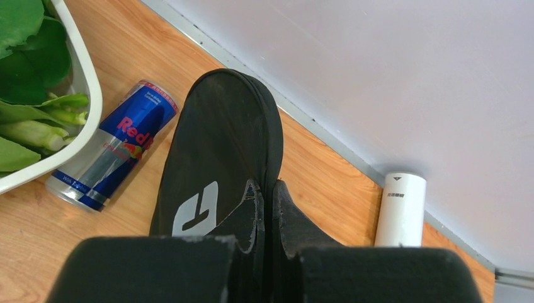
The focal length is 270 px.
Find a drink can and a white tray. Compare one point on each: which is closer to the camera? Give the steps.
Drink can: at (114, 152), depth ≈ 25.0 cm
White tray: at (90, 92), depth ≈ 22.3 cm
Comparison: 22.3 < 25.0
Closer: white tray
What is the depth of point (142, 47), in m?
0.329
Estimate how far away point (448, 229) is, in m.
0.563
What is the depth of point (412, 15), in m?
0.253
